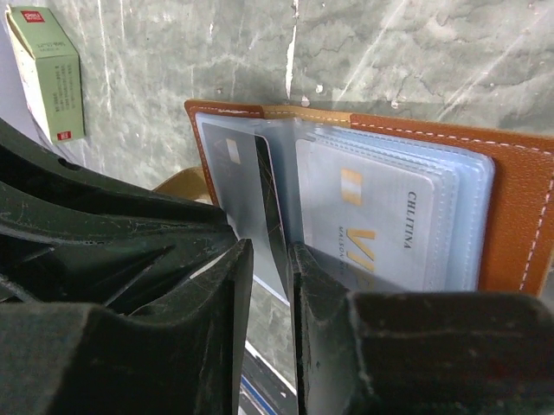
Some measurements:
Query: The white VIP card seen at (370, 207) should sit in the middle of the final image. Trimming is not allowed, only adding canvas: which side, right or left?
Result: right
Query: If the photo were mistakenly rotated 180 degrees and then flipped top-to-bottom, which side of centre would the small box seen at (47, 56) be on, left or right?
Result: right
